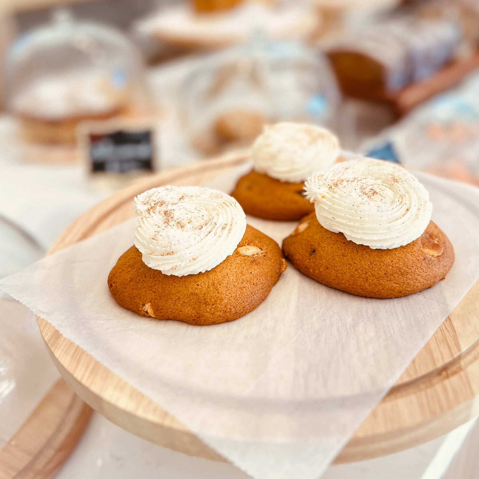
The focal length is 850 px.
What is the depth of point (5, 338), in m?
0.576
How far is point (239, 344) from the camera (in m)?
0.485
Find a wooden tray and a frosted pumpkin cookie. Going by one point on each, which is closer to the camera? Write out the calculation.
Wooden tray: at (405, 408), depth: about 44.7 cm
Frosted pumpkin cookie: at (194, 259), depth: about 50.1 cm
Depths: 44.7 < 50.1
Closer to the camera: wooden tray
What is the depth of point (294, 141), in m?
0.598
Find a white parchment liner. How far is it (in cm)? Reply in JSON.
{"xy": [274, 346], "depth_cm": 48.2}
